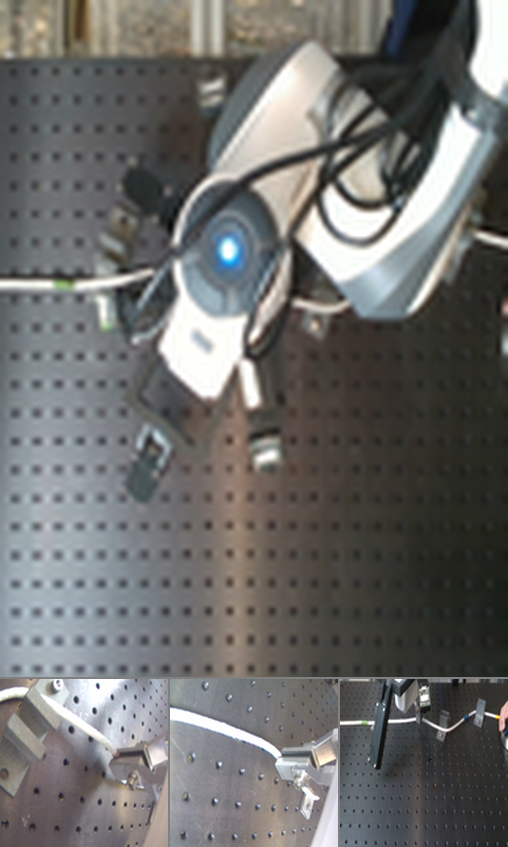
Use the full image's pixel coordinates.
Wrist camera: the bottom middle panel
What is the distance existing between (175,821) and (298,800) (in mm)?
155

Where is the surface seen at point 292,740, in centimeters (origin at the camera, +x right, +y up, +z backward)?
(5.4, 2.3, -18.0)

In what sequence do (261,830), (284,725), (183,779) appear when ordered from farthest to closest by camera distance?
(284,725) > (261,830) > (183,779)

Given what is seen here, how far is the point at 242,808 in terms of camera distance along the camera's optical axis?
131mm

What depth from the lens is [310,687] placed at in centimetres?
22.1

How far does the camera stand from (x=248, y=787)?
13.5cm

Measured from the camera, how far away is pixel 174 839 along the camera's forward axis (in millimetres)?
92

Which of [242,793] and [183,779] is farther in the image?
[242,793]

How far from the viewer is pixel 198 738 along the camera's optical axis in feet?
0.348

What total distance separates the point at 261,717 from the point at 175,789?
10.1cm

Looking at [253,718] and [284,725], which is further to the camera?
[284,725]

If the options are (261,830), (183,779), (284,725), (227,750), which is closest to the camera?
(183,779)

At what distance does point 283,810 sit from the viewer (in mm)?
167

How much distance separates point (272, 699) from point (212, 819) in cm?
12.1

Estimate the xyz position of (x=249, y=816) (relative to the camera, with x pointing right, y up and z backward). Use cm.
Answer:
(-0.3, -4.0, -13.5)

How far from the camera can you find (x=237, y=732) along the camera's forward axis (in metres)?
0.126

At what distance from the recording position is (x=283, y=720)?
0.556 ft

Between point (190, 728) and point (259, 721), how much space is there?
0.074 meters

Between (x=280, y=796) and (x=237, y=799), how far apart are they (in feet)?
0.199

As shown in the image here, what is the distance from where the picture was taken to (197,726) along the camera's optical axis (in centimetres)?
10.5

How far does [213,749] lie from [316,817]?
7.86 inches

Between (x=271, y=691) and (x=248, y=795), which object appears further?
(x=271, y=691)

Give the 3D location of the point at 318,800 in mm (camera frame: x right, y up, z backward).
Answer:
(120, -51, -228)
